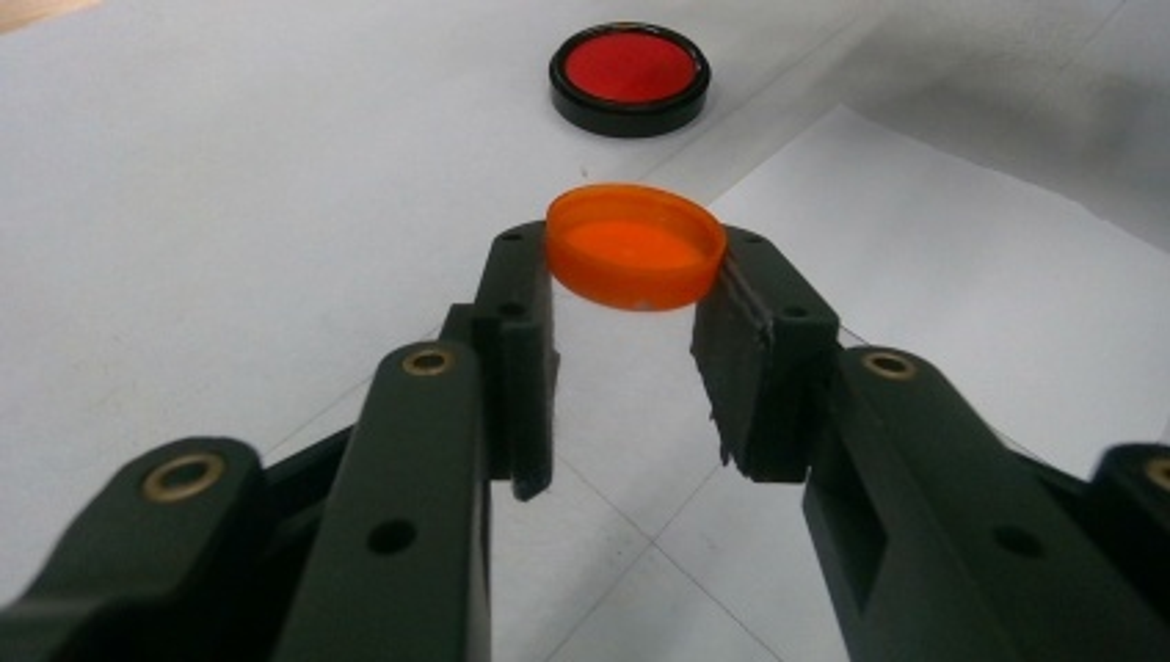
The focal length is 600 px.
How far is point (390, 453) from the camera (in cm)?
6.3
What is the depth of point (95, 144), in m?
0.24
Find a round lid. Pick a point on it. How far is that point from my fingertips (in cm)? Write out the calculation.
Where the fingertips would meet: at (611, 305), depth ≈ 10.8 cm
Round lid: at (627, 67), depth ≈ 25.6 cm
Ahead = object depth - fingertip depth = 25.6 - 10.8 = 14.8 cm
Right of the fingertips ≈ 1.3 cm
Down from the fingertips ≈ -10.9 cm
Distance = sqrt(ahead^2 + right^2 + down^2) = sqrt(14.8^2 + 1.3^2 + (-10.9)^2) = 18.4 cm
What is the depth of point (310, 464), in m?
0.07
